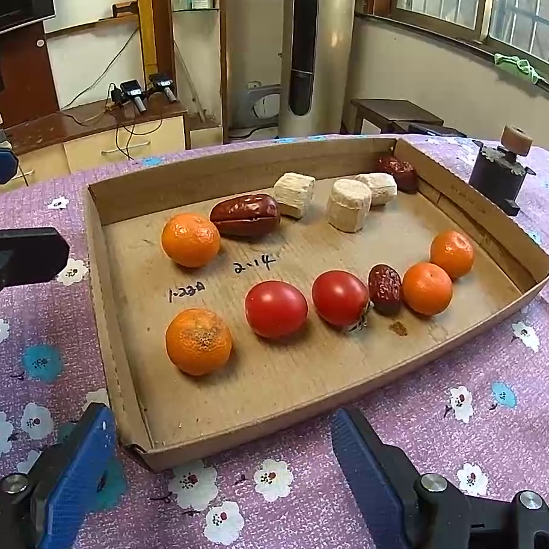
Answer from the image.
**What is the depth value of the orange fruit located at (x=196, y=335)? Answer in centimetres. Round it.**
17 cm.

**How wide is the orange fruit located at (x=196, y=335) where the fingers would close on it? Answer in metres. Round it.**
Just about 0.03 m.

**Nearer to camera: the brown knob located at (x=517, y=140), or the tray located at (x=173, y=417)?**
The tray is the nearer one.

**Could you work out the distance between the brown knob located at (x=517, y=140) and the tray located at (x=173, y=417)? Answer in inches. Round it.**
roughly 15 in

